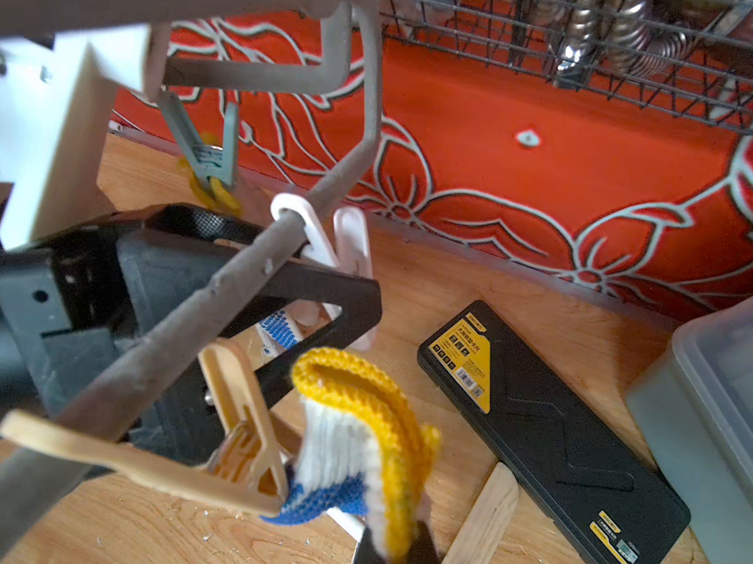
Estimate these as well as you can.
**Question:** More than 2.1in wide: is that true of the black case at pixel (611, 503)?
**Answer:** yes

